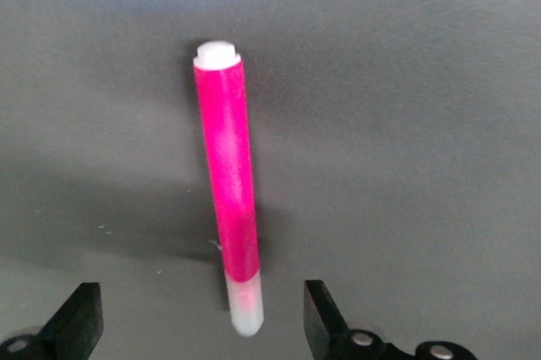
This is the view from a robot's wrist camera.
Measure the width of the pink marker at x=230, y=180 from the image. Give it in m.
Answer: 0.017 m
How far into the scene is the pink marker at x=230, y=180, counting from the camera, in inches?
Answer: 5.7 in
